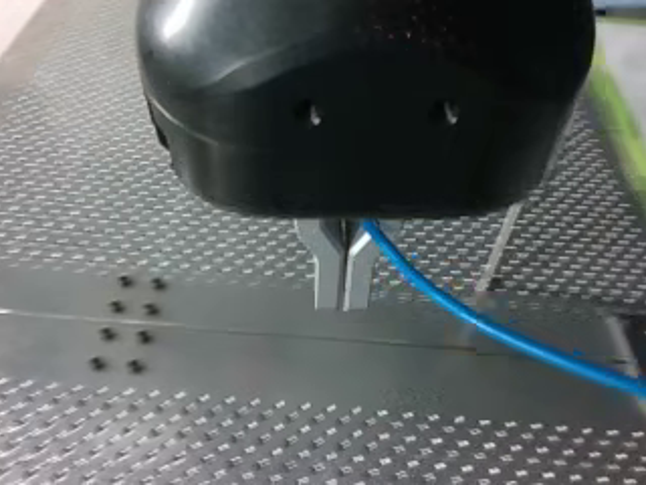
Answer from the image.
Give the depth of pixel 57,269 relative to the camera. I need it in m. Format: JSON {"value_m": 0.558}
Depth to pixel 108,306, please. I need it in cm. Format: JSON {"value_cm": 53.3}
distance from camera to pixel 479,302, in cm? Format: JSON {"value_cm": 57.2}
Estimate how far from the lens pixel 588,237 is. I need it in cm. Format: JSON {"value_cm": 64.8}
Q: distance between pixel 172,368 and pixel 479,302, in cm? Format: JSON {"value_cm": 28.2}
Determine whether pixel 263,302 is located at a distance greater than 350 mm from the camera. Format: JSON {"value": true}
